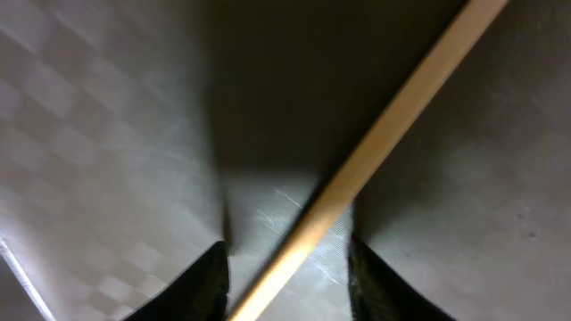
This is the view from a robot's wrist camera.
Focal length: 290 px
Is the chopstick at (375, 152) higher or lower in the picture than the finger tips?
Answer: higher
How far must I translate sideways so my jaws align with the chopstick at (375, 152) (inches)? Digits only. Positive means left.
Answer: -1.0
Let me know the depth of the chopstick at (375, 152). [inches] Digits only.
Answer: 3.1
